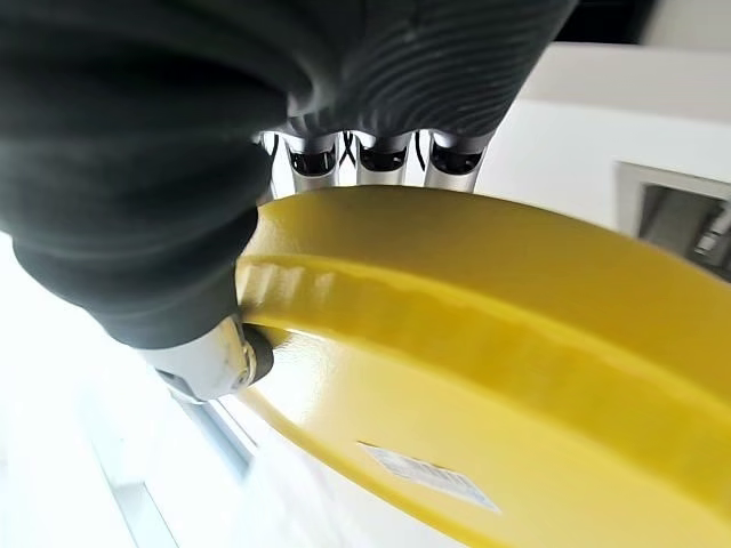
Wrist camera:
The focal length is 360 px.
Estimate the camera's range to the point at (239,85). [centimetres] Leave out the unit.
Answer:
5.4
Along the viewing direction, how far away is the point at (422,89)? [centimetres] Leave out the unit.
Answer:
8.0
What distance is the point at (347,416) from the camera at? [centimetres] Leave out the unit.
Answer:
20.1
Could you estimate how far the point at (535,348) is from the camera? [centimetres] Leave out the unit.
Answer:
7.0
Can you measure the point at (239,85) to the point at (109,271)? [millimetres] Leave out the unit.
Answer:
37
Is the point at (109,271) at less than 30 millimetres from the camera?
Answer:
No
